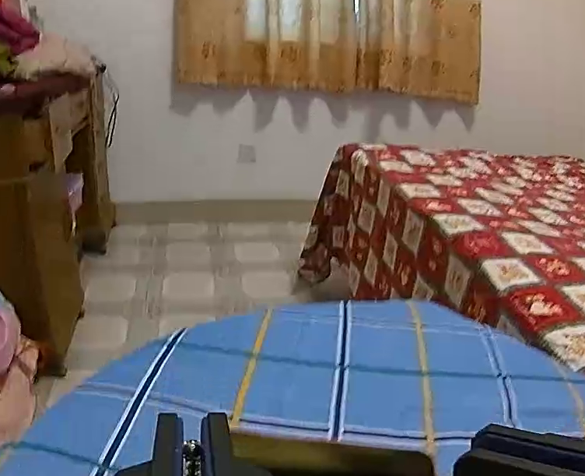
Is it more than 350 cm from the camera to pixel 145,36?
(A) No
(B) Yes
(A)

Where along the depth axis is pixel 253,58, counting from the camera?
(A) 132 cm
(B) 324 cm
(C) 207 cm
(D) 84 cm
(C)

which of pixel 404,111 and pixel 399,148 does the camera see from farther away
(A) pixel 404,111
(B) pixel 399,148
(A)

